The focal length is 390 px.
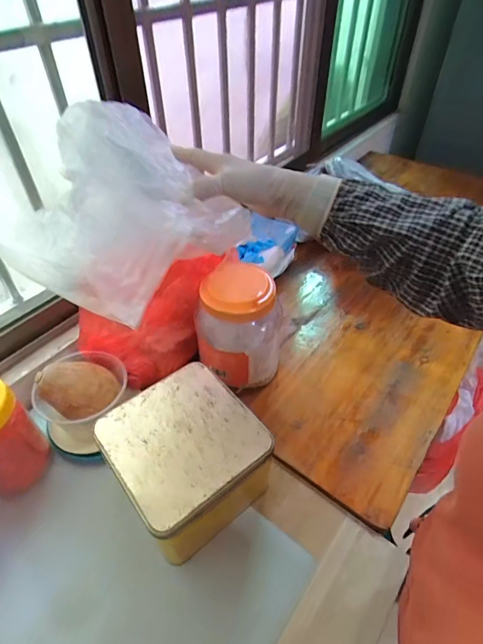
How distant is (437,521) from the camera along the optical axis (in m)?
0.309

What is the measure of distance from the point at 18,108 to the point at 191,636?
51.82 inches

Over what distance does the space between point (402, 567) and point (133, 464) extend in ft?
1.197

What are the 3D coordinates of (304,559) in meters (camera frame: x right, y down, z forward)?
(0.083, 0.313, 0.514)

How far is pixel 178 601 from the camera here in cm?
57.1

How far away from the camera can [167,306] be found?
0.617 m

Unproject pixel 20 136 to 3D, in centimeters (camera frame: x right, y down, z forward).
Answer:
(-65.3, -54.9, 115.5)

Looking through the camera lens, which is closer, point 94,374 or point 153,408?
point 153,408

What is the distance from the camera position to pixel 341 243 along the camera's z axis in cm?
40.4

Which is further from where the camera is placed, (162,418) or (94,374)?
(94,374)

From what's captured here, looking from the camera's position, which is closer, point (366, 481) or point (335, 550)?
point (335, 550)

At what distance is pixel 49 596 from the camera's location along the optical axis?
530mm

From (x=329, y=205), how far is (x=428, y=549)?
1.044 ft

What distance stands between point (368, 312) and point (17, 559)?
731 millimetres

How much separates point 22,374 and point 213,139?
2.354ft

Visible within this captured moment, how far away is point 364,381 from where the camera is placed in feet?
2.293

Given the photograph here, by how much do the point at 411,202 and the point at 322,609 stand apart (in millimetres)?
476

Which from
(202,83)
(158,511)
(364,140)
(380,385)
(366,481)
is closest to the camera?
(158,511)

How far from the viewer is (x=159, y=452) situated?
479 mm

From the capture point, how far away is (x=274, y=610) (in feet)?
1.566

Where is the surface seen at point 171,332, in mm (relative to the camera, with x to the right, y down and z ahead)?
(-118, 18, 655)

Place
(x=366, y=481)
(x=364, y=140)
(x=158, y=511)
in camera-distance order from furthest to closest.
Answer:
(x=364, y=140) > (x=366, y=481) > (x=158, y=511)

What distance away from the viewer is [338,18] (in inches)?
38.40
